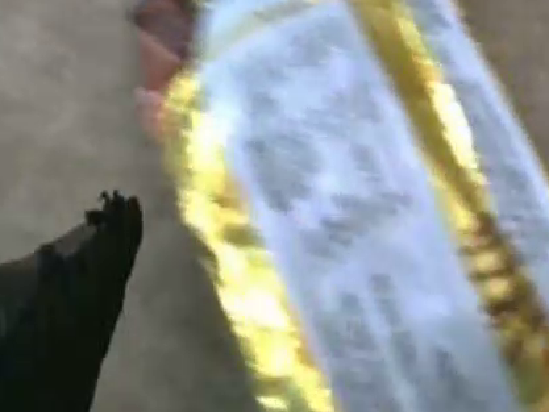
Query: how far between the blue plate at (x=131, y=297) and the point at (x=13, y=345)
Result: Not in view.
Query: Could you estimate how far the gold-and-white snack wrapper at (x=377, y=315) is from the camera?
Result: About 115 millimeters.
